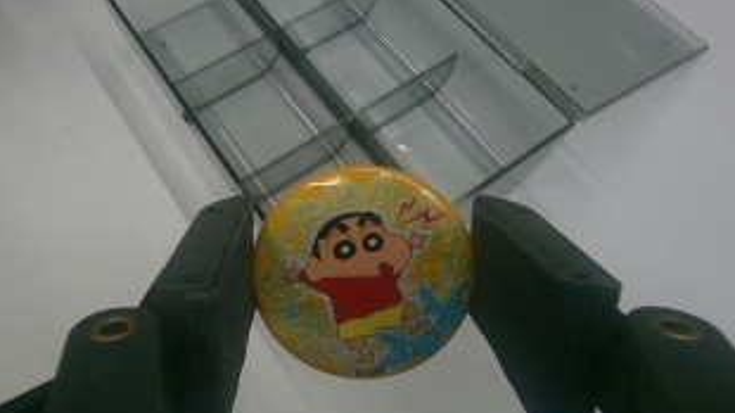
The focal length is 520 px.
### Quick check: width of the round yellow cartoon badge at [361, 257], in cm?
Something like 3.6 cm.

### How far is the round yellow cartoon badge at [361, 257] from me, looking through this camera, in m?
About 0.083 m from the camera.

